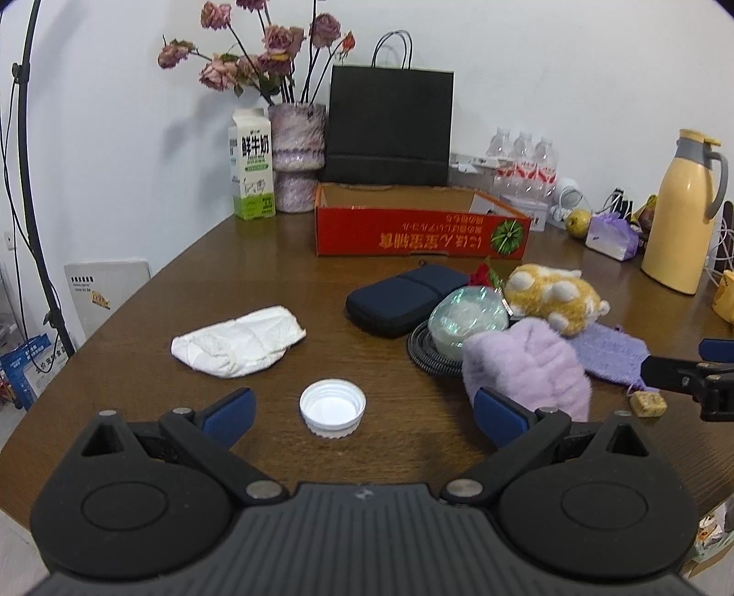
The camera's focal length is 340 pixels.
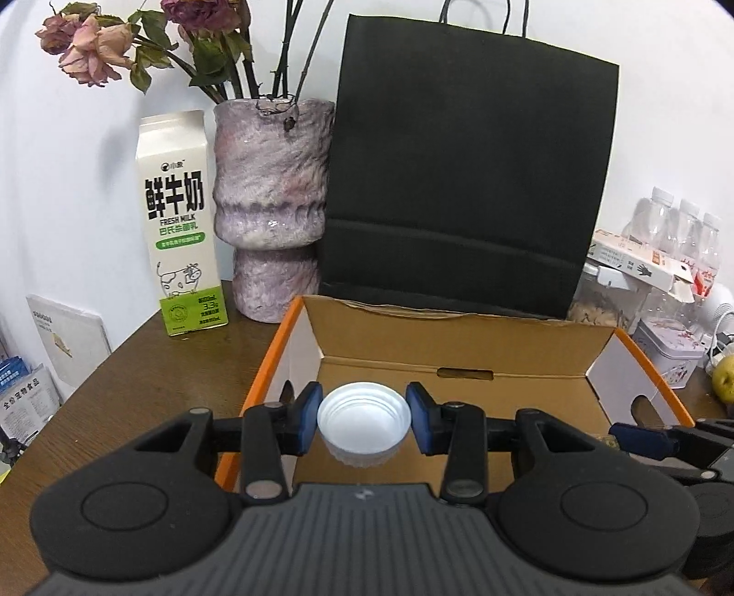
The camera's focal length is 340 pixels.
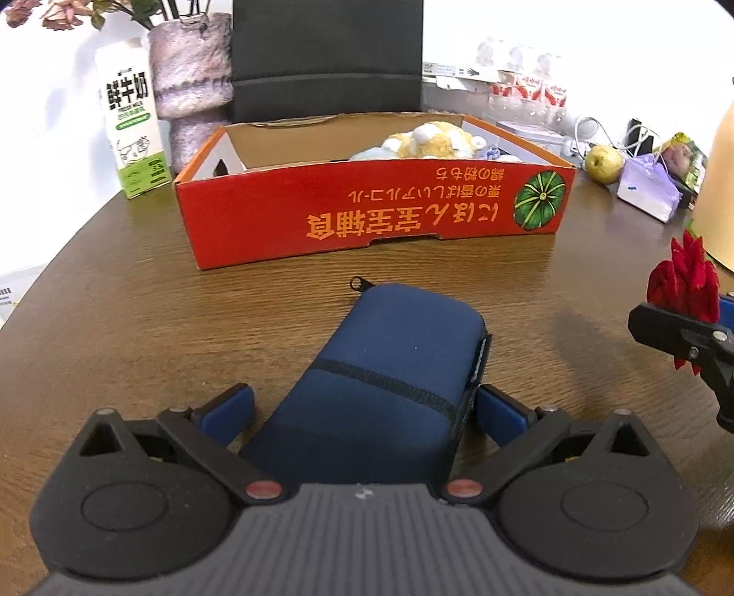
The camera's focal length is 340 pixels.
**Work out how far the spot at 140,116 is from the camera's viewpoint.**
about 0.334 metres

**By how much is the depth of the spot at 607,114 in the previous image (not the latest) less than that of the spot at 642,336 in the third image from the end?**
0.106 metres

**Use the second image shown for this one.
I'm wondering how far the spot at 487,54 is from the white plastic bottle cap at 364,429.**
about 0.298 metres

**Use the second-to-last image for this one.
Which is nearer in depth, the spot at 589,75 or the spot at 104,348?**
the spot at 589,75

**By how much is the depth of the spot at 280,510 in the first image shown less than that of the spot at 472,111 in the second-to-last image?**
0.196 metres

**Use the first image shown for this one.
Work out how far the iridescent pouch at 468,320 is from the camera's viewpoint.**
about 0.244 metres

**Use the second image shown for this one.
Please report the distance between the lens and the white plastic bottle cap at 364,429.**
about 0.123 metres

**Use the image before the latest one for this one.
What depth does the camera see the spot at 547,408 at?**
about 0.287 metres

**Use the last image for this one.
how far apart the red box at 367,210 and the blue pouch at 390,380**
about 0.144 metres

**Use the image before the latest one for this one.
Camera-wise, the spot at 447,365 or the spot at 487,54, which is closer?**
the spot at 487,54

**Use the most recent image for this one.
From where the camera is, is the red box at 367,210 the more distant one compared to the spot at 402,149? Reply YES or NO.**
NO

